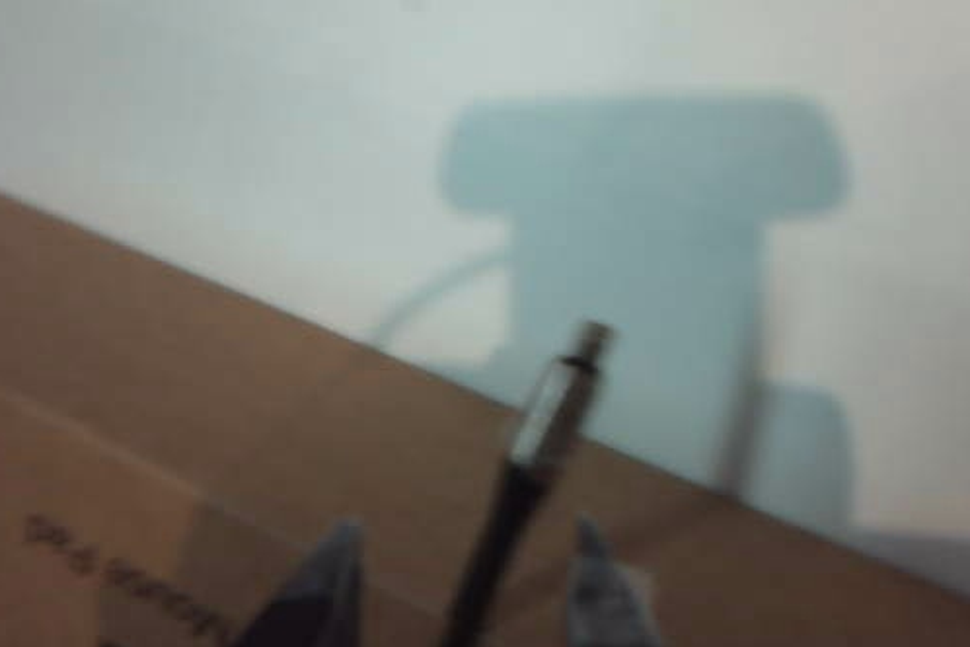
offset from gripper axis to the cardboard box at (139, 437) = left: 7 cm and down: 4 cm
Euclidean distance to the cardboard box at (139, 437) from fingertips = 10 cm
